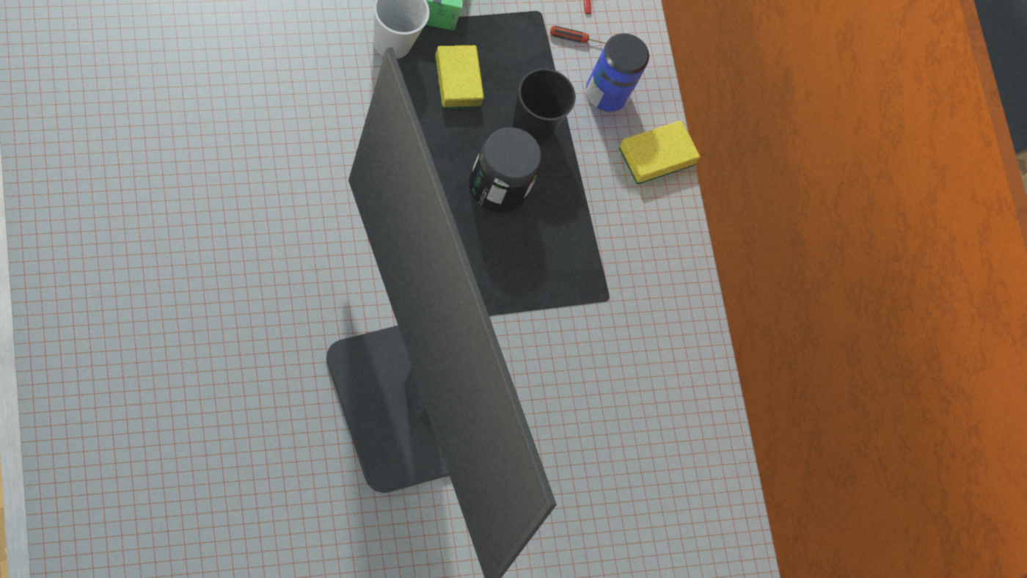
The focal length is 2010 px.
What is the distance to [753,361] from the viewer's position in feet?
10.880

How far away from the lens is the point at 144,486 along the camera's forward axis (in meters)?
2.579

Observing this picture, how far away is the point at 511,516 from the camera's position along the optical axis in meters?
2.327

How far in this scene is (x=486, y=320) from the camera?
2249 mm

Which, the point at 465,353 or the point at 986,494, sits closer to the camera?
the point at 465,353

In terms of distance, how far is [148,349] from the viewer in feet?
8.698

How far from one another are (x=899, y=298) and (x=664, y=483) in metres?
0.410

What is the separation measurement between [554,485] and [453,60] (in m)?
0.634

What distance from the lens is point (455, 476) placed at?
8.276 ft

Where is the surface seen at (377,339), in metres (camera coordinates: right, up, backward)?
(-0.184, -0.068, -2.711)

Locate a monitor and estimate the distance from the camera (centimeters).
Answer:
(436, 350), 246.4 centimeters

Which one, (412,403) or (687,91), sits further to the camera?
(687,91)

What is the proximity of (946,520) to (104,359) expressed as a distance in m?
1.129

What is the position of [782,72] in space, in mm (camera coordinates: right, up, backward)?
(416, 335, -3108)

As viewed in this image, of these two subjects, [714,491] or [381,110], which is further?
[714,491]

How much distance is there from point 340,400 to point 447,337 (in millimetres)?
319

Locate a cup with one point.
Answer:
(398, 24)

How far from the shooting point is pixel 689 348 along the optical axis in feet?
9.218

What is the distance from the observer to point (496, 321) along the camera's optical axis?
2767 mm
